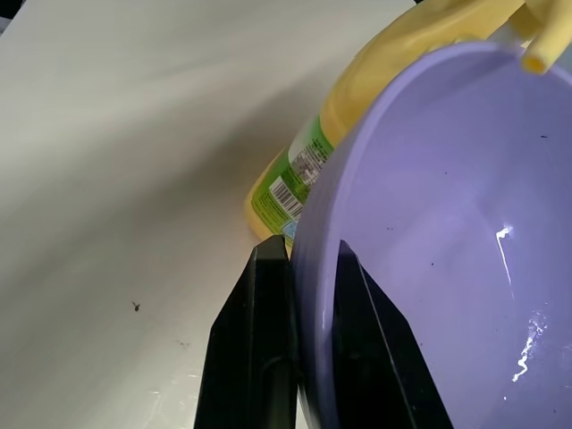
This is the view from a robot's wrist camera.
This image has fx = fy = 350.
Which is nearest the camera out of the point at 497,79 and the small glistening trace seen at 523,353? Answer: The closer one is the point at 497,79.
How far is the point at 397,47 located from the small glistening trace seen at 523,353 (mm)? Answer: Roughly 146 mm in a straight line.
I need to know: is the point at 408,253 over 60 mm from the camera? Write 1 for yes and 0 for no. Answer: 1
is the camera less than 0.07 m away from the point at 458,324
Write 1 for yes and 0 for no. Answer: 0
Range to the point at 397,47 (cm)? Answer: Looks like 15.9 cm.
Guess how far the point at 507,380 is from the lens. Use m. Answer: The point at 507,380 sits about 0.149 m away.
